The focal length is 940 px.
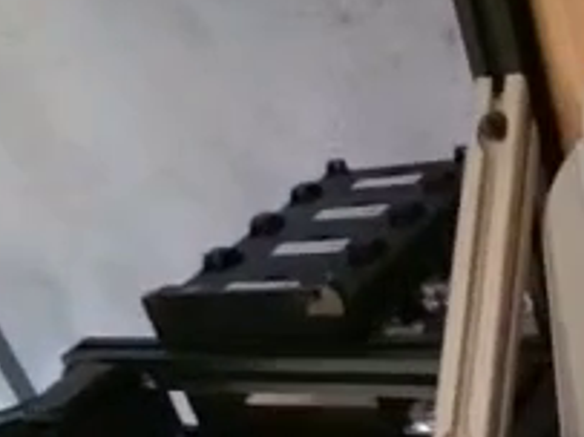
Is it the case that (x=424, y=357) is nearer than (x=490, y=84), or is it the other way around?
(x=490, y=84)

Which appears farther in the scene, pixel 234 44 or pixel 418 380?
pixel 234 44

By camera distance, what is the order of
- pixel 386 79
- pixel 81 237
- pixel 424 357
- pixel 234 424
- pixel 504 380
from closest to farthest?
pixel 504 380
pixel 424 357
pixel 234 424
pixel 386 79
pixel 81 237

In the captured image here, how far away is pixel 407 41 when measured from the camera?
1.365 m

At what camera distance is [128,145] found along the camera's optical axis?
68.29 inches

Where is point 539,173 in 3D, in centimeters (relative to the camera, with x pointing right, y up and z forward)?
(8.9, 1.7, 33.3)

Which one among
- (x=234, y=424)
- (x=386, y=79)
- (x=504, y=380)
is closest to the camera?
(x=504, y=380)

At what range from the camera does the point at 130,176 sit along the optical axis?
5.800 ft

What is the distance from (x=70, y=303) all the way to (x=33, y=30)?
56.6 cm

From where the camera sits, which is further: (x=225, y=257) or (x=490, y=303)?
(x=225, y=257)

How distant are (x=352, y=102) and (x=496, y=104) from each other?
3.720 ft

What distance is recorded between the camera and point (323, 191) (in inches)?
23.90

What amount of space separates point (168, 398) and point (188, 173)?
3.961 feet

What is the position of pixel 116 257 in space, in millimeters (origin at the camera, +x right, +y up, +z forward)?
(-318, -79, 1888)

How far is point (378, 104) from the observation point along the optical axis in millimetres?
1435

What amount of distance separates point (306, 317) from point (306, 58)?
105.4 cm

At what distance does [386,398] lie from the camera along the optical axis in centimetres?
42.0

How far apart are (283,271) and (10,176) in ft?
4.961

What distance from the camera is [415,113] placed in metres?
1.406

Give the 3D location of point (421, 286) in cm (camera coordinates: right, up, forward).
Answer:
(6.4, -3.3, 46.6)

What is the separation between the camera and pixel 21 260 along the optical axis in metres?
2.036

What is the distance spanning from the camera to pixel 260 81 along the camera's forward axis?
5.017 feet

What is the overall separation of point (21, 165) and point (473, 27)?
1.660 metres
